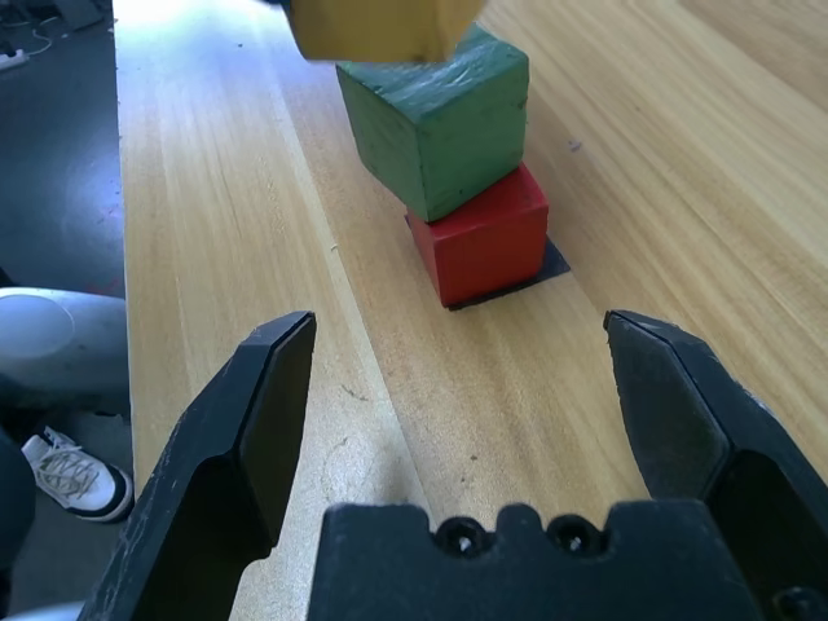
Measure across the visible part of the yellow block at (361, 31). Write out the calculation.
True size ≈ 4.0 cm
Edge pixels: (293, 31), (465, 31)
Size in the image = 465 - 293 = 172 px
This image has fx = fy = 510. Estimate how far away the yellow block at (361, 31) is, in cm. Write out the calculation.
Depth = focal length * true size / size in the image = 510 * 4.0 / 172 = 11.9 cm
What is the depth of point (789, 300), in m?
0.171
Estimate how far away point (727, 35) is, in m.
0.252
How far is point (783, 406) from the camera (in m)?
0.153
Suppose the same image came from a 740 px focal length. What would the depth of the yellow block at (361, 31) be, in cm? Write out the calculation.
Depth = focal length * true size / size in the image = 740 * 4.0 / 172 = 17.2 cm
